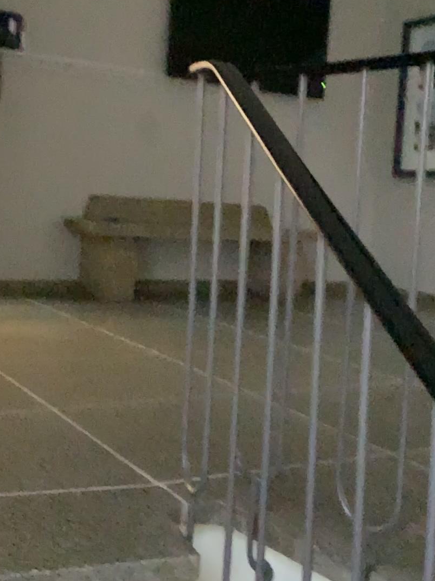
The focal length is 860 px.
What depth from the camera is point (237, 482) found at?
1956 mm

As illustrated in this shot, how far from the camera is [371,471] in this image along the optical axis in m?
2.12

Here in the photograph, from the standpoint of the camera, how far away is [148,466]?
208cm

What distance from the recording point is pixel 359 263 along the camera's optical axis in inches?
41.7

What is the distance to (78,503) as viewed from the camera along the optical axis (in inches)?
70.8

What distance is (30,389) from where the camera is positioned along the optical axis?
2.73 meters

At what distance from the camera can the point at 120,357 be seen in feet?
11.0

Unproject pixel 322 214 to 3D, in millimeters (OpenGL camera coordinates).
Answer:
(136, 98, -1105)

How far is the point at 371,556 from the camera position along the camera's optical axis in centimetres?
174

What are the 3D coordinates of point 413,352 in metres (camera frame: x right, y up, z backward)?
(0.22, -0.07, -0.98)

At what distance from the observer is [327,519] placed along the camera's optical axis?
6.46 ft

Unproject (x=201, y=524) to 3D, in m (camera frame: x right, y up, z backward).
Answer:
(-0.03, -0.49, -1.86)
